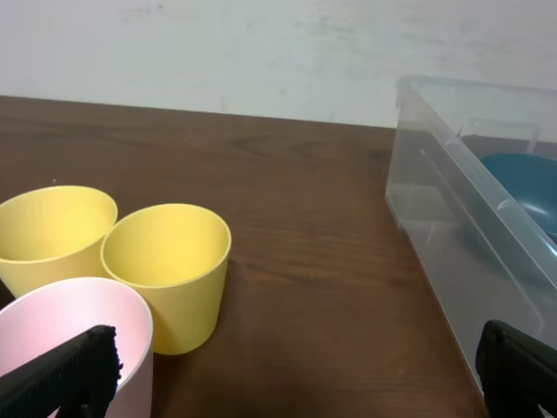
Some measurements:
1. distance camera the spot at (9, 136)
49.1 cm
2. How far away from the viewer does the spot at (238, 56) sit?
55.4 cm
3. Measure the straight-line distance from the spot at (79, 281) to the spot at (315, 273).
19.6 cm
4. Who's closer to the camera, the spot at (132, 216) or the spot at (135, 345)?
The spot at (135, 345)
5. How far is the spot at (79, 281) from me, looking through this camera?
20.5 cm
6. What is the true 3D distance from the spot at (132, 216) to the spot at (9, 136)?
35.8 cm
7. From this vantage point, how far off is the spot at (414, 256)?
37.0 cm
